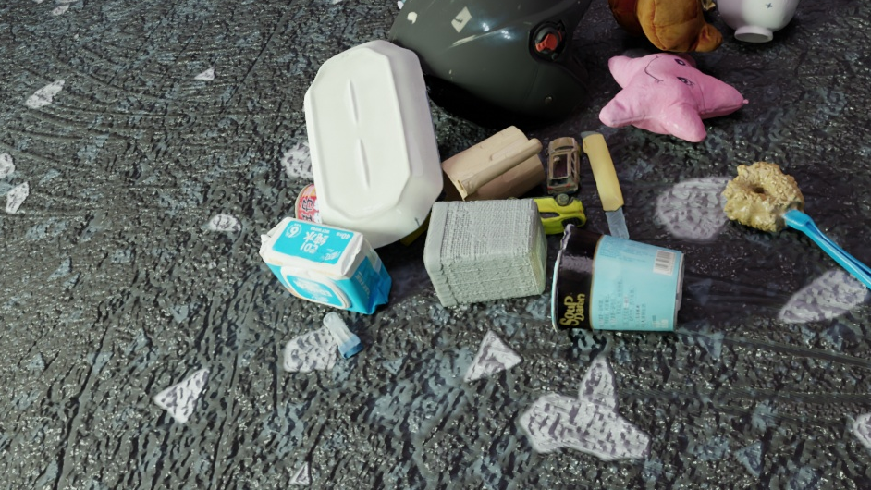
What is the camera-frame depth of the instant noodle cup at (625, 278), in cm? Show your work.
Edge pixels: (553, 278), (683, 278)
True size parallel to the image plane ≈ 12.9 cm
Apparent size = 683 - 553 = 130 px
Focal length ≈ 850 px
Depth = focal length × true size / apparent size = 850 × 12.9 / 130 = 84.3 cm
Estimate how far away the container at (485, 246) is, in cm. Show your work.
Edge pixels: (424, 252), (547, 252)
True size parallel to the image plane ≈ 13.3 cm
Apparent size = 547 - 424 = 123 px
Depth = focal length × true size / apparent size = 850 × 13.3 / 123 = 91.9 cm
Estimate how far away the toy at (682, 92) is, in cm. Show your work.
Edge pixels: (612, 77), (747, 102)
True size parallel to the image plane ≈ 17.0 cm
Apparent size = √((747 - 612)² + (102 - 77)²) = 137 px
Depth = focal length × true size / apparent size = 850 × 17.0 / 137 = 105.5 cm
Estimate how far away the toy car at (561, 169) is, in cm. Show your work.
Edge pixels: (564, 136), (563, 194)
True size parallel to the image plane ≈ 7.0 cm
Apparent size = √((564 - 563)² + (194 - 136)²) = 58 px
Depth = focal length × true size / apparent size = 850 × 7.0 / 58 = 102.6 cm
